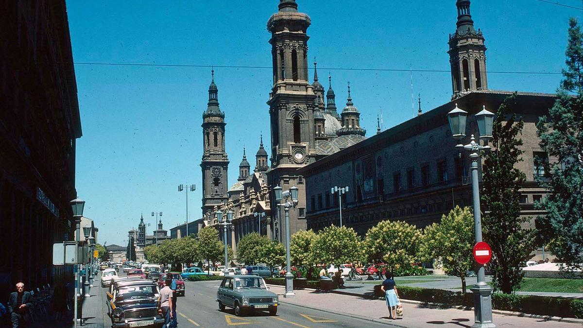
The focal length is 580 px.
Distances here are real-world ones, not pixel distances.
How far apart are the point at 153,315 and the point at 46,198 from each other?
22.4 m

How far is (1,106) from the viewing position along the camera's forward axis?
21.6m

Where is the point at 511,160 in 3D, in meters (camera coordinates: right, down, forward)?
(9.03, -0.14, 23.91)

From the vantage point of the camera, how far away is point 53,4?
4381 cm

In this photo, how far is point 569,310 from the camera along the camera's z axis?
63.1 feet

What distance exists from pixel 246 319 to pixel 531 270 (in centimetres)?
2296

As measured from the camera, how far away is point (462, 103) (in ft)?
178

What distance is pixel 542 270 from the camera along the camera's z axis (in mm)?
37156

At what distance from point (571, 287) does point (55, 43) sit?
133 ft

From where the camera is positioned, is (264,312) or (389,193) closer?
(264,312)

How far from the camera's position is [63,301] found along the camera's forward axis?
25.2 metres

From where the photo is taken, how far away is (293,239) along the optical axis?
158ft

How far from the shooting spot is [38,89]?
30.7 metres

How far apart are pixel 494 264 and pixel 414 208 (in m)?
40.4

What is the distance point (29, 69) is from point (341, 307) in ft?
61.7

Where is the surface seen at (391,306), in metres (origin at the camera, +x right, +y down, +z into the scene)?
(3.81, 5.41, 22.19)

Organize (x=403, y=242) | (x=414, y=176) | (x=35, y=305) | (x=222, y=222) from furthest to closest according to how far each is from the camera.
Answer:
(x=414, y=176)
(x=222, y=222)
(x=403, y=242)
(x=35, y=305)

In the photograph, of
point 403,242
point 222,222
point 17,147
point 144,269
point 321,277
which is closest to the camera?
point 17,147

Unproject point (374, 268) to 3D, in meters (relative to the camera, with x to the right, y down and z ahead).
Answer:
(7.74, 9.75, 54.22)

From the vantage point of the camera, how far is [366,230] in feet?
244

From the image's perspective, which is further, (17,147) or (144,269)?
(144,269)

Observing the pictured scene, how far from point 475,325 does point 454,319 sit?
414 cm

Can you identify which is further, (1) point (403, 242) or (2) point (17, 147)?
(1) point (403, 242)
